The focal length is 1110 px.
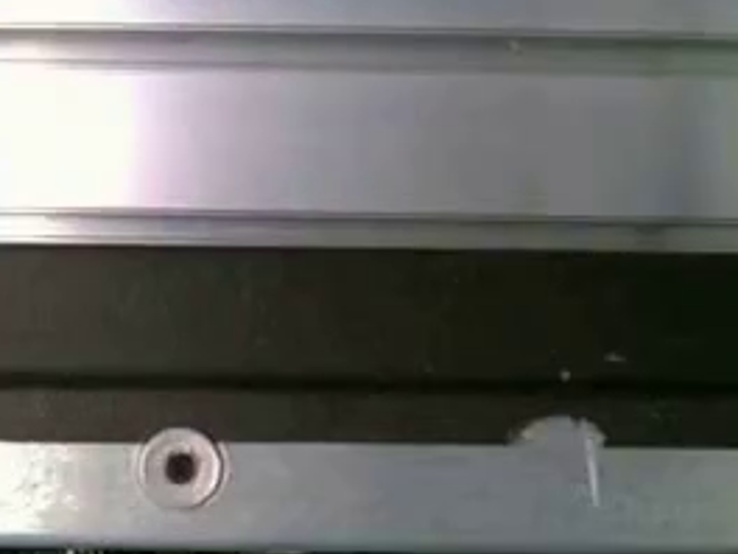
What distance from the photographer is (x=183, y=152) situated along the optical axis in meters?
0.240

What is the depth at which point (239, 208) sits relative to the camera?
0.786ft

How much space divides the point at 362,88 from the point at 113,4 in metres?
0.056

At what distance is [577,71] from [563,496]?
18.5 cm

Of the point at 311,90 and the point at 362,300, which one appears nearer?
the point at 362,300

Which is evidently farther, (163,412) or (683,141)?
(683,141)

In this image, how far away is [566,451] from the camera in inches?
2.63

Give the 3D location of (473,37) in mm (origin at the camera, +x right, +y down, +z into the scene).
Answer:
(23, -51, 240)

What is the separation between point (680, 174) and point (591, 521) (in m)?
0.184

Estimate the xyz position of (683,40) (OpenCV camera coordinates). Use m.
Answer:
(0.068, -0.051, 0.239)

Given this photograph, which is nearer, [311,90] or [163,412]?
[163,412]

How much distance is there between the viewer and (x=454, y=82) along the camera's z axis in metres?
0.240

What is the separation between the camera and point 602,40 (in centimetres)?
23.9

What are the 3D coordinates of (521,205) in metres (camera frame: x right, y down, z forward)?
(0.033, -0.015, 0.239)

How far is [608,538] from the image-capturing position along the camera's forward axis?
6.7 cm

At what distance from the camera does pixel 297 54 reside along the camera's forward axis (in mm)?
240

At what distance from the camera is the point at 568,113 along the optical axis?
9.43 inches

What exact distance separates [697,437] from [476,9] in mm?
185

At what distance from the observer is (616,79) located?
0.785ft

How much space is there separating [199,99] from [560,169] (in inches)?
3.10
